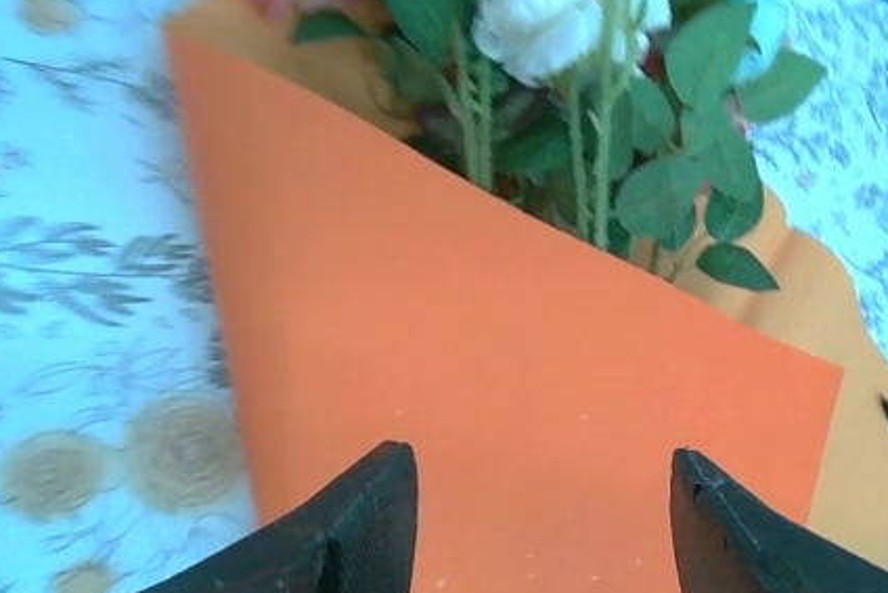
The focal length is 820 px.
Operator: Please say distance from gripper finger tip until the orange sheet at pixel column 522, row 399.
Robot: 15.1 cm
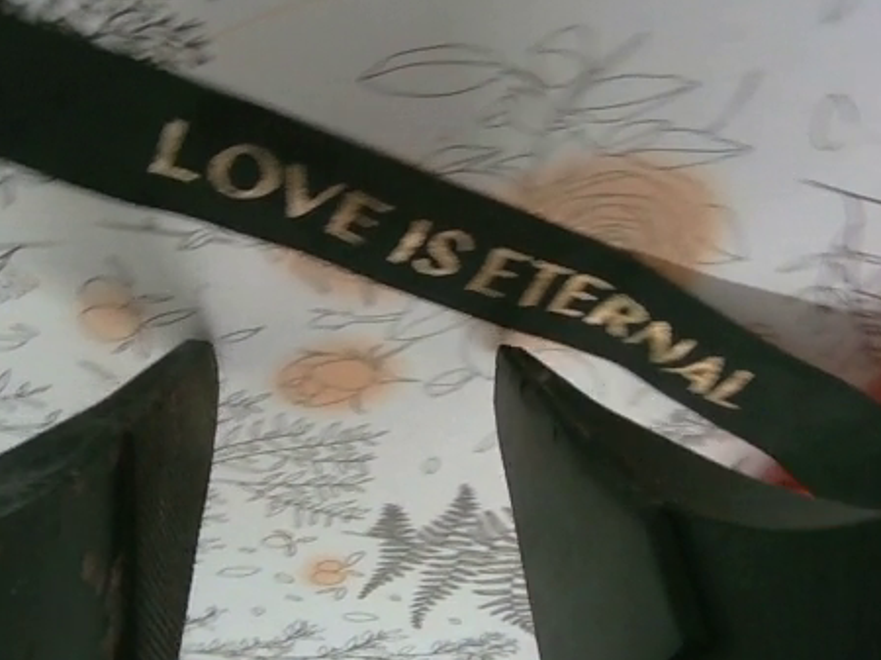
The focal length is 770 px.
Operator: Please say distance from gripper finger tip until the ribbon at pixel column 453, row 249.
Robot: 3.0 cm
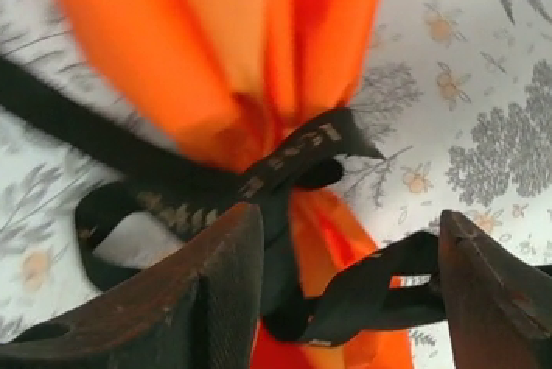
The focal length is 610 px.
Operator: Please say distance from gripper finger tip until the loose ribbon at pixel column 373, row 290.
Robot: 11.9 cm
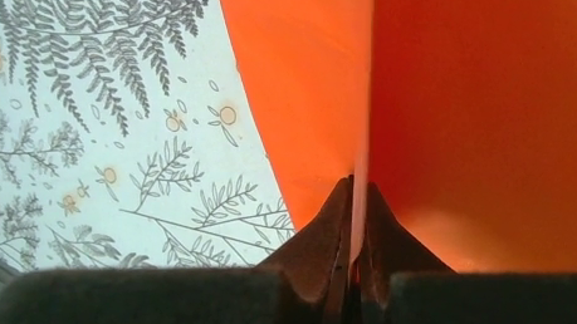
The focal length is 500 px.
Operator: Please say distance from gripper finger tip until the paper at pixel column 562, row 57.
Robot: 7.3 cm
